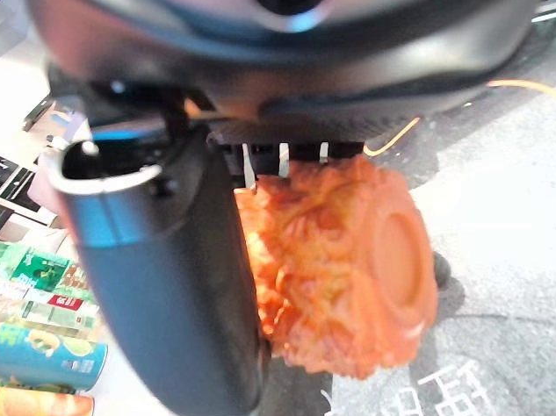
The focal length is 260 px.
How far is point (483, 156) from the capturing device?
0.574ft

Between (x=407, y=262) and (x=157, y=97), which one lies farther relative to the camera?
(x=407, y=262)

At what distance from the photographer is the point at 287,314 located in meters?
0.079

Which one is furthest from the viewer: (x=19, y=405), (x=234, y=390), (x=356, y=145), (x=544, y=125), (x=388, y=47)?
(x=19, y=405)

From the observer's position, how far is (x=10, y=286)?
1.286ft

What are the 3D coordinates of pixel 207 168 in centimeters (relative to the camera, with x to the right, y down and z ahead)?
(-1.4, -0.8, 5.2)

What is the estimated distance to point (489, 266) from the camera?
14.2 centimetres

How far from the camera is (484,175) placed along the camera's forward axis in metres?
0.169

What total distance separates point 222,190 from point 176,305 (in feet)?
0.082

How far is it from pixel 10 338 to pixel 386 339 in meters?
0.449

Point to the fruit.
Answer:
[340,270]

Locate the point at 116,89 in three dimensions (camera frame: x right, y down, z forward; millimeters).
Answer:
(-28, -21, 47)

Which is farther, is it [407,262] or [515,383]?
[515,383]

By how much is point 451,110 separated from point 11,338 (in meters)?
0.530

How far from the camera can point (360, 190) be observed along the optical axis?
80mm

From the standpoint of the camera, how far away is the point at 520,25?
44mm

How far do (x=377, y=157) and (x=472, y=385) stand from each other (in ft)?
0.588

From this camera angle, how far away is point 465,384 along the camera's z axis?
0.402ft
